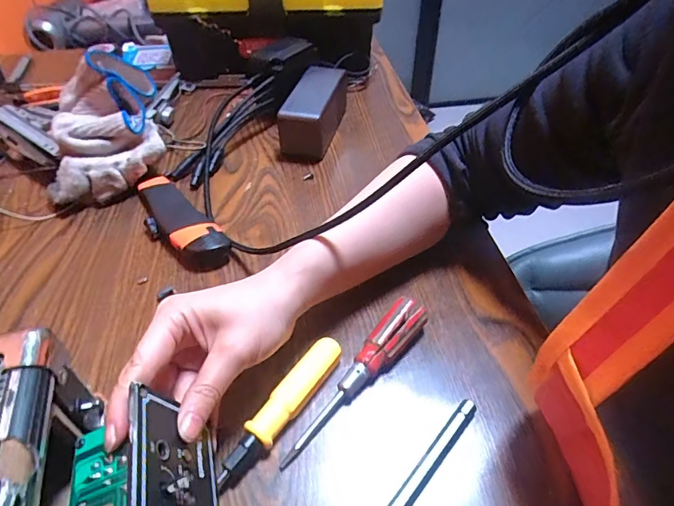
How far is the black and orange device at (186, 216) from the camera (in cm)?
41.9
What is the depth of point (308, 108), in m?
0.49
